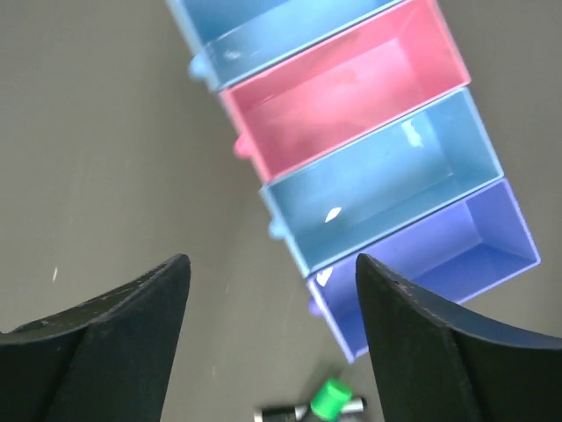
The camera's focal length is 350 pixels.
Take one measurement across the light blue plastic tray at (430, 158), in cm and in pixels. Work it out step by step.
Real size ≈ 17.8 cm
Edge pixels: (273, 237), (486, 132)
Size in pixels = √((486 - 273)² + (237 - 132)²) = 237 px
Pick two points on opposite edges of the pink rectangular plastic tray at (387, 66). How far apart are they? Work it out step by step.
Real size ≈ 17.7 cm
Edge pixels: (236, 141), (450, 35)
Size in pixels = √((450 - 236)² + (141 - 35)²) = 239 px
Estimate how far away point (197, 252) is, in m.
0.329
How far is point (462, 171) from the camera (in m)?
0.301
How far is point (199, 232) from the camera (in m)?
0.327
